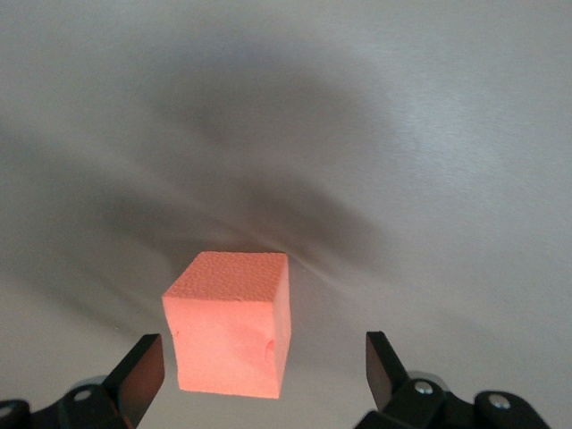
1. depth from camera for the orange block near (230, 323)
16.4 cm
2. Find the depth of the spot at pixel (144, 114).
20.4 cm
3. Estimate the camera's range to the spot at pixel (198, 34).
18.6 cm
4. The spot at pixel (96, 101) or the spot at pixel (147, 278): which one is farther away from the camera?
The spot at pixel (147, 278)
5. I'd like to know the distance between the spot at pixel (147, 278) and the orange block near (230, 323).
10.3 cm
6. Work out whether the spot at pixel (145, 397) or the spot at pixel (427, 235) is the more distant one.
The spot at pixel (427, 235)
